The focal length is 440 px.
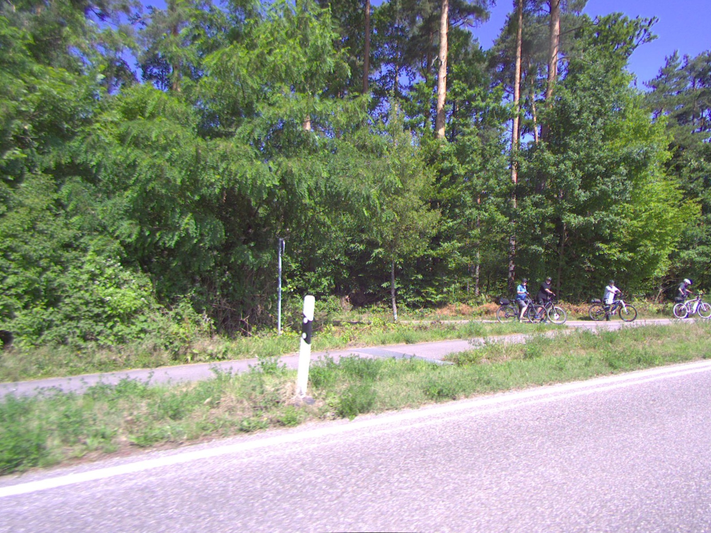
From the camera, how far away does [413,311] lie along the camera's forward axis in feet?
62.9

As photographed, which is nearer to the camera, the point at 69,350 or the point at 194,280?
the point at 69,350

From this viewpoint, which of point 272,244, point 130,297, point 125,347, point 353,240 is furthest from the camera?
point 353,240

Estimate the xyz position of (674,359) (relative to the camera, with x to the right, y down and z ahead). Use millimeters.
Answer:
(5277, 1481, 6993)

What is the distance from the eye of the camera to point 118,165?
9.73 m

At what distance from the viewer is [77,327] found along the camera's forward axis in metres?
8.23

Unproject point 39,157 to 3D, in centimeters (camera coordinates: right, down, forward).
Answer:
(-661, -219, 951)

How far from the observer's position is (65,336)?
310 inches

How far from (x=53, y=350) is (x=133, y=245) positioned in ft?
9.69

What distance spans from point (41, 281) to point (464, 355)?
7796mm

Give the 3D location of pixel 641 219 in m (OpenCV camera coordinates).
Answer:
(13.47, -2.11, 20.00)

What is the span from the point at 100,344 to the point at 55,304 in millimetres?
1127

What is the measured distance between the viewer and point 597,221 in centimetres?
1849

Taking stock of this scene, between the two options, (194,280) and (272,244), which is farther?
(272,244)

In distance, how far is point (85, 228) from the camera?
9507 millimetres

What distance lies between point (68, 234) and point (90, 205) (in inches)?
28.4

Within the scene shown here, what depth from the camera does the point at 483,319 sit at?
15.1 meters

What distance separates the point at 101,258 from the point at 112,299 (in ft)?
2.98

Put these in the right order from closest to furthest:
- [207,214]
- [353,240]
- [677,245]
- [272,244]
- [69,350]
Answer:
[69,350] → [207,214] → [272,244] → [353,240] → [677,245]

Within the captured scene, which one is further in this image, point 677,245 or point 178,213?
point 677,245

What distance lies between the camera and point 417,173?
1321 centimetres

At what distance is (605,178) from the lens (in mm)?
17156

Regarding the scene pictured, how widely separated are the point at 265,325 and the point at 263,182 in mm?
4343
